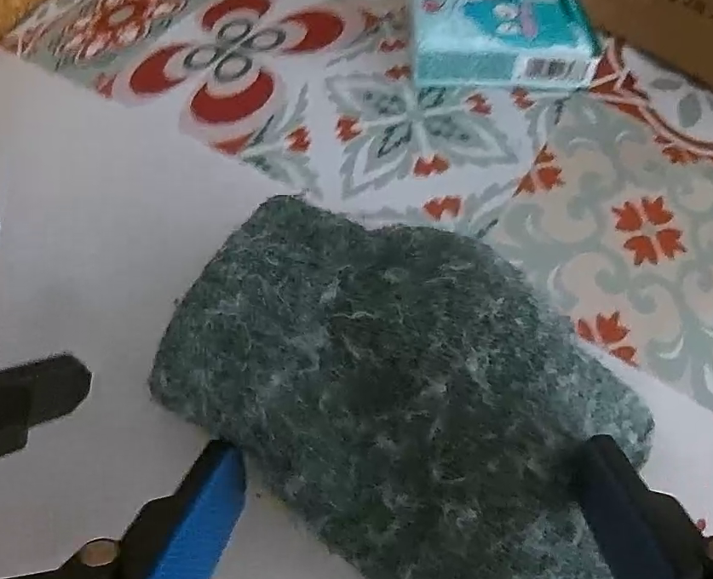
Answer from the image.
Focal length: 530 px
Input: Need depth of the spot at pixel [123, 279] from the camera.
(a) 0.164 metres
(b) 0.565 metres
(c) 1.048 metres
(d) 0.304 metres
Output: (a)
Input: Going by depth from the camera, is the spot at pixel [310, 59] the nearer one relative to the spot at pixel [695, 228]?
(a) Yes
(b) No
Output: (b)
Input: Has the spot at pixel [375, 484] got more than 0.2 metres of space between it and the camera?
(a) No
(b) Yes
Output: (a)
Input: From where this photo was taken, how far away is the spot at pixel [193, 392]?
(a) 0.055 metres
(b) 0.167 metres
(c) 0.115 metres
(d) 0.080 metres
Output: (c)
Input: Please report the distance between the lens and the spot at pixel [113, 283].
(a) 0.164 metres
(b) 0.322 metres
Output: (a)
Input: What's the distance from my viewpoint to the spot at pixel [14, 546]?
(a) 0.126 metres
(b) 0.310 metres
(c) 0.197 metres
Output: (a)
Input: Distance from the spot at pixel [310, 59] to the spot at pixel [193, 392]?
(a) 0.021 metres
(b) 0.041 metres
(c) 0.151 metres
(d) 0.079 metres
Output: (c)
